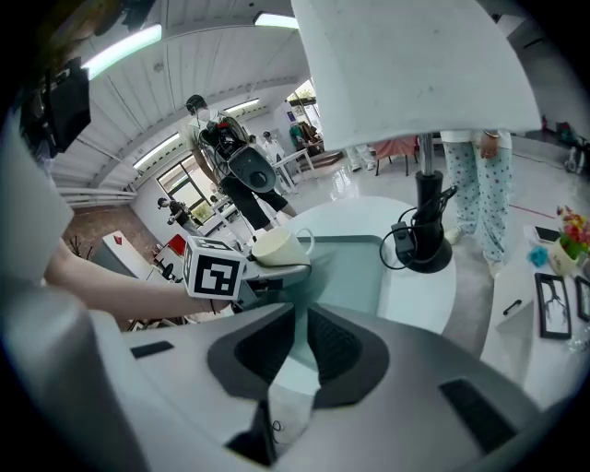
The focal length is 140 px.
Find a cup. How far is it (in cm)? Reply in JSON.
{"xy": [277, 245], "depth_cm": 23.1}
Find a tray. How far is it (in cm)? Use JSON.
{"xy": [355, 268], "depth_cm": 23.5}
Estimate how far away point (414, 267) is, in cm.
17.8
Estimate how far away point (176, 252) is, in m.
2.72
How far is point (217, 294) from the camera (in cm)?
16.2
